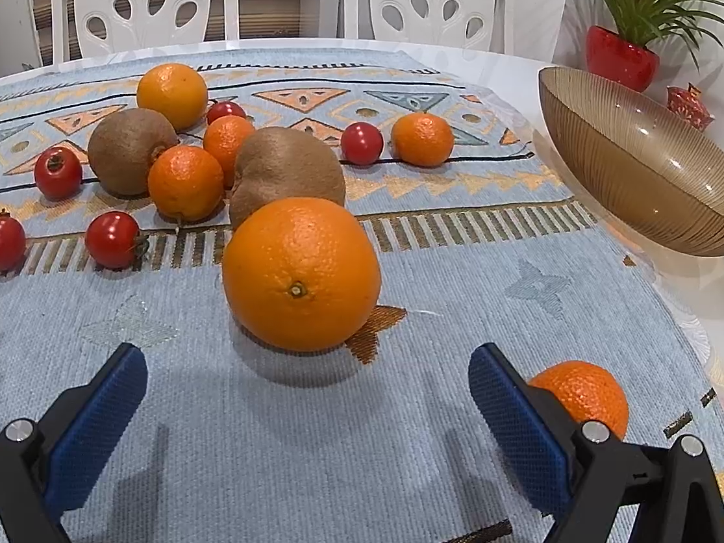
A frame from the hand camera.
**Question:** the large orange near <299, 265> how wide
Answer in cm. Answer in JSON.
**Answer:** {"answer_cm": 5.5}

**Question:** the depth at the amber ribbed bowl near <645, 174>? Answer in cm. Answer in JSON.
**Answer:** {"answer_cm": 18.4}

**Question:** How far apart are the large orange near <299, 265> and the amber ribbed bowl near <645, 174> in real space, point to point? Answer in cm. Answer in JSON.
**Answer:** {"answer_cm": 22.9}

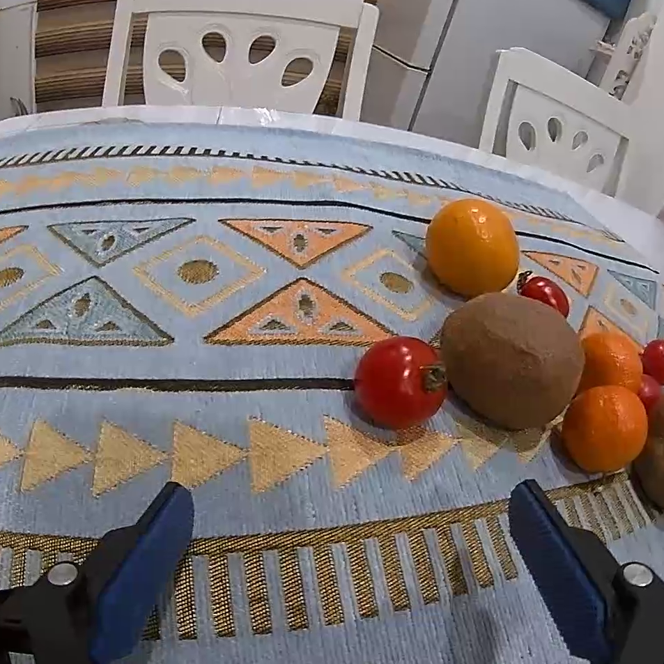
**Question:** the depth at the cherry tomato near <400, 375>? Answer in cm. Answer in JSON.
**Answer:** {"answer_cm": 14.4}

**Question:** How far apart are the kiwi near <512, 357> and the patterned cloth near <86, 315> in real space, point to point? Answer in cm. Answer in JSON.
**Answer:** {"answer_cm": 17.3}

